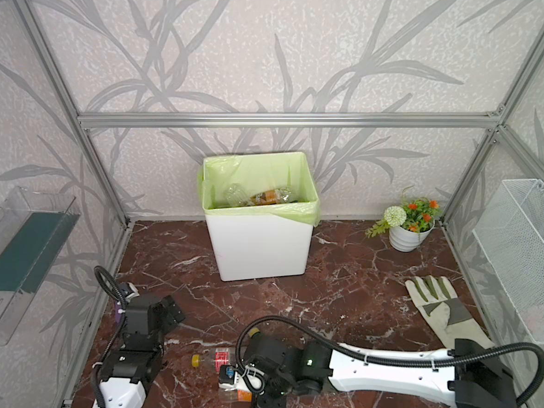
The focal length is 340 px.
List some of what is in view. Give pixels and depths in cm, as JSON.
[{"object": "white pot with flowers", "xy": [406, 224], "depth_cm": 104.7}]
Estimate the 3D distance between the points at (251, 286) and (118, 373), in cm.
55.1
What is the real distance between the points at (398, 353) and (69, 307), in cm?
88.8
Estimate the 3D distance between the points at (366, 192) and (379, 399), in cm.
68.8
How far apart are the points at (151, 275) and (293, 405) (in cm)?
59.0
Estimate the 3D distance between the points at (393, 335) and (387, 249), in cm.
31.8
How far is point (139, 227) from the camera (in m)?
1.22
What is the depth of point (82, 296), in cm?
103.4
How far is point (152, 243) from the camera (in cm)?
117.8
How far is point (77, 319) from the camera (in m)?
1.01
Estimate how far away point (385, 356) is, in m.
0.51
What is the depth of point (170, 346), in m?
0.93
